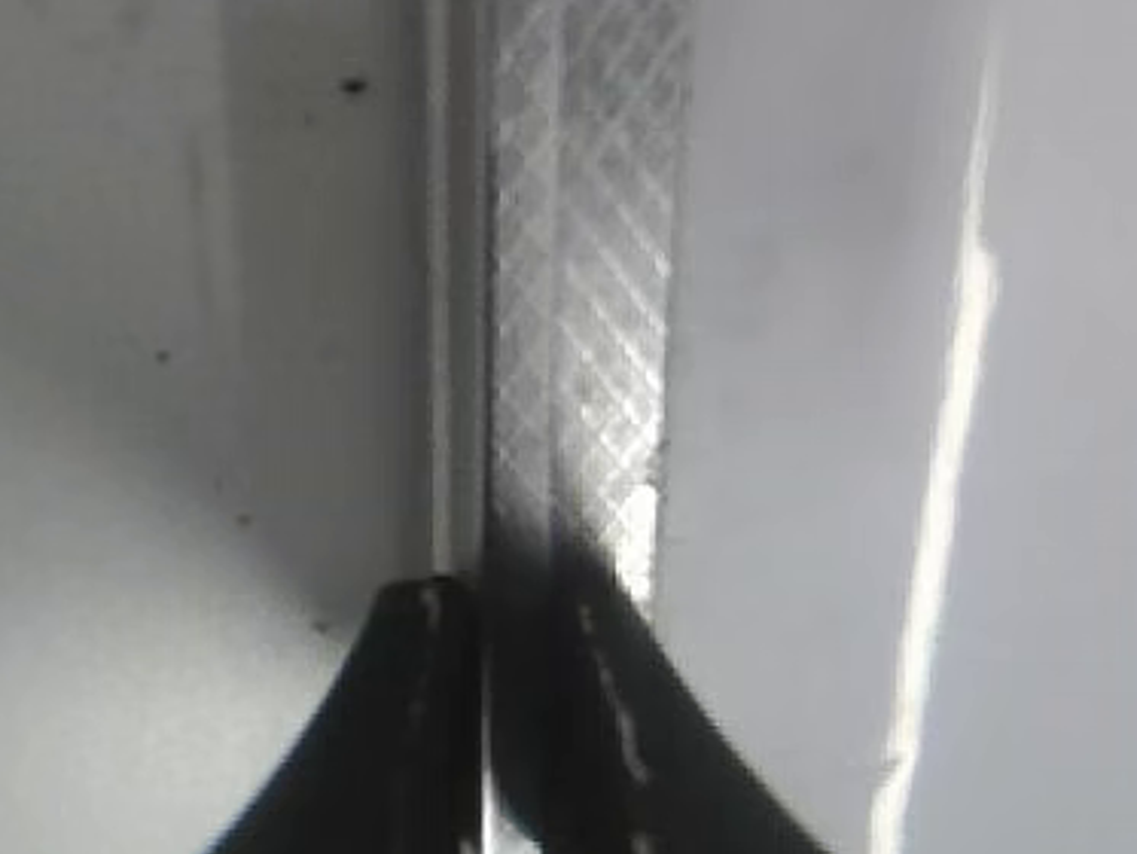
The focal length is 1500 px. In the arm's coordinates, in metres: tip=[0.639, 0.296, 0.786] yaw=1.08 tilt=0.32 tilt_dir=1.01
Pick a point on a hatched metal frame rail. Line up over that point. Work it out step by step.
Hatched metal frame rail: at (592, 74)
Going straight down, the gripper lands at: (423, 591)
Error right in the image ≈ 0.010 m
Error up in the image ≈ 0.049 m
Image right, in the arm's axes = (cos(yaw), sin(yaw)) = (cos(1.08), sin(1.08)) = (0.471, 0.882)
Image up, in the arm's axes = (-sin(yaw), cos(yaw)) = (-0.882, 0.471)
Move = error right × image right + error up × image up = 0.010 × (0.471, 0.882) + 0.049 × (-0.882, 0.471) = (-0.039, 0.032) m
New position = tip + move = (0.639, 0.296) + (-0.039, 0.032) = (0.600, 0.328) m
Distance to move = √((-0.039)² + 0.032²) = 0.050 m
Lined up before moving (within 0.02 m)? 0.050 ≥ 0.02, so no
